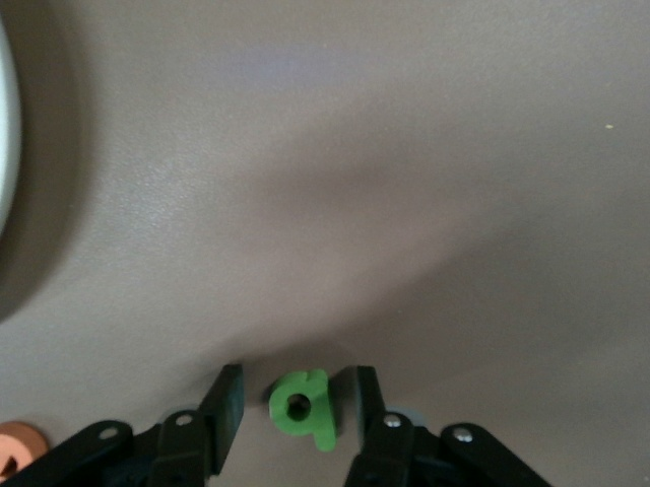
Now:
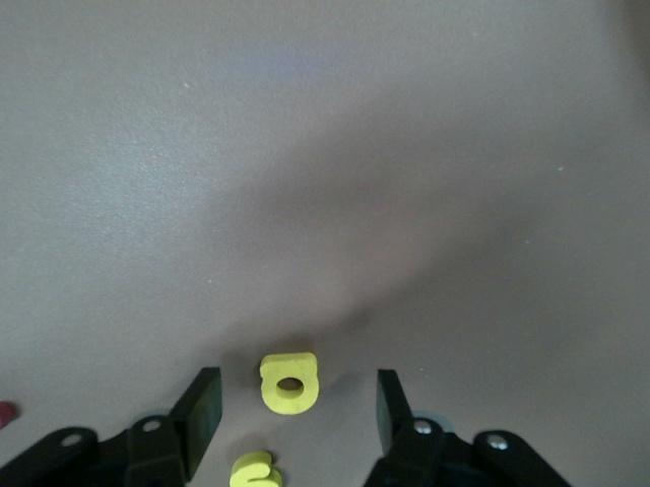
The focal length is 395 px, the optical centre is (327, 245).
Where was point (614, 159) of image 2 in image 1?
out of view
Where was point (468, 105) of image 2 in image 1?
[571, 419]
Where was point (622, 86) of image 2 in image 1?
out of view
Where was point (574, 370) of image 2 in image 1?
out of view
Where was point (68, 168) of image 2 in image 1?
hidden
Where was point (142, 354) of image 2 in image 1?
out of view
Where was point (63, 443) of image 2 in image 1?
on the gripper
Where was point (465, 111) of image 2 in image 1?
[567, 424]
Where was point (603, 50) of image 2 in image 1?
out of view
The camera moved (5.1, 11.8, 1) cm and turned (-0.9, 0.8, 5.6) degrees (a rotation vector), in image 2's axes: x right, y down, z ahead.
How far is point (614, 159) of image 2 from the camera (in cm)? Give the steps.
In image 1: out of view, so can't triangulate
Depth by eye ≈ 16.5 cm
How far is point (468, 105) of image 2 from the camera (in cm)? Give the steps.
In image 1: (571, 419)
Lens distortion: small
Without the rotation = (571, 419) rotated by (0.9, -0.8, -5.6) degrees = (577, 386)
Shift in y = 386 − 105 = 281 px
Pixels from centre = 386 − 245 = 141 px
Depth = (focal length × move down − pixels from centre × move ahead) ÷ shift = (395 × 11.8 − 141 × 1) ÷ 281 = (4661 − 141) ÷ 281 = 4520 ÷ 281 = 16.1 cm
